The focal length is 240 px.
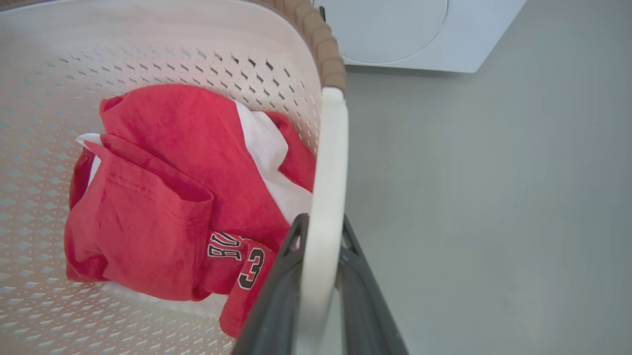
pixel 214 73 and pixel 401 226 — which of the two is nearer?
pixel 214 73

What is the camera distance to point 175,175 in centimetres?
17.9

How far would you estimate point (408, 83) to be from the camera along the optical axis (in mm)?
261

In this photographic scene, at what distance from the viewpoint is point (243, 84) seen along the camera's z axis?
0.574ft

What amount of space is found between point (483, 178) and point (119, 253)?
0.319 meters

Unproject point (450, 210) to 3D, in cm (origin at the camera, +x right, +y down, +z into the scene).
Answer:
(13.0, 3.3, 23.2)

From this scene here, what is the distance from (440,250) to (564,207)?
0.396 feet

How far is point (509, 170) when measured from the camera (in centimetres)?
22.9

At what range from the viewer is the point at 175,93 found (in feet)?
0.598

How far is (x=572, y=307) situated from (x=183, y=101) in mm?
372

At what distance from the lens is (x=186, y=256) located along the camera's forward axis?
168mm

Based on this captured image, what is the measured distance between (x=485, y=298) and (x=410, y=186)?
0.120 meters

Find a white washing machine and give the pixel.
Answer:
[395, 29]

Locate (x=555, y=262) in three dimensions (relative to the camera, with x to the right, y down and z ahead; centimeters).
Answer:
(21.7, 7.8, 20.9)

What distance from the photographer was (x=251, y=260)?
0.169 meters

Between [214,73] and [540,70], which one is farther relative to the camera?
[540,70]

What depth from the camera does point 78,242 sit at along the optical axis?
189mm
